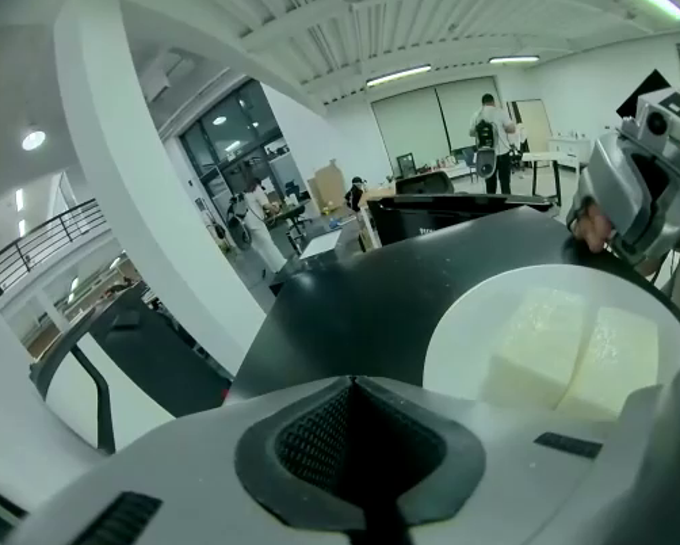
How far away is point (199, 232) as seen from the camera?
101.9 centimetres

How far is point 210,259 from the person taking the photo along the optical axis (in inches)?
41.32

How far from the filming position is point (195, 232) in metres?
0.99

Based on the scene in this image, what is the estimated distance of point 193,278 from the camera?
931 millimetres

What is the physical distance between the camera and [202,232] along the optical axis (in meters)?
1.03

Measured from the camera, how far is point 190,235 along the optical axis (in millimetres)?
963

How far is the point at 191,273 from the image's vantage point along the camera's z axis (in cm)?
93.2

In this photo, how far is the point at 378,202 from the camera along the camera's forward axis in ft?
2.19

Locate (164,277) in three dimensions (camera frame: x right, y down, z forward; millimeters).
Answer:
(-920, 20, 895)

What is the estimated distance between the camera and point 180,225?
922 mm
